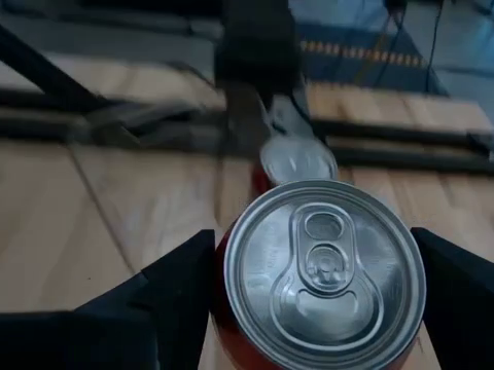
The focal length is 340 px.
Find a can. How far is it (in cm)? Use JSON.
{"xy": [323, 278], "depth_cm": 8.8}
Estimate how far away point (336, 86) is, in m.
0.553
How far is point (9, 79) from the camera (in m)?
0.440
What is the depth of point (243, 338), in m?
0.080
